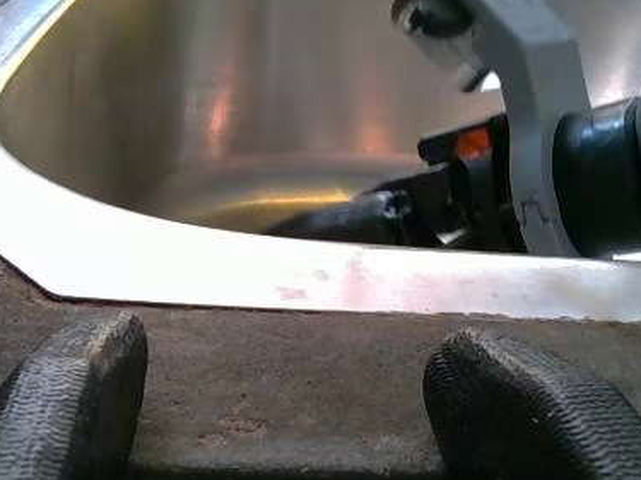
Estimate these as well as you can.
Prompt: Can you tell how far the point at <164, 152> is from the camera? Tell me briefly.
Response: Approximately 0.497 m.

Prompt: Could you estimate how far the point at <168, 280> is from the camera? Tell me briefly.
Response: Somewhere near 0.124 m.

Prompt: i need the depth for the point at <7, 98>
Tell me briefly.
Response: Looks like 0.217 m.

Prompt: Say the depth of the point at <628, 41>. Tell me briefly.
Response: I'd estimate 0.551 m.

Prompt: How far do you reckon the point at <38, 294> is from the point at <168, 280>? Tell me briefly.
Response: Estimated: 0.023 m.

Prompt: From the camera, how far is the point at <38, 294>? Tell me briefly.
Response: Depth: 0.117 m.

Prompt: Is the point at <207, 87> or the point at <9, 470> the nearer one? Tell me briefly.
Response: The point at <9, 470> is in front.

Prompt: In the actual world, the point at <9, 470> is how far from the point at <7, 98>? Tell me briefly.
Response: 0.185 m

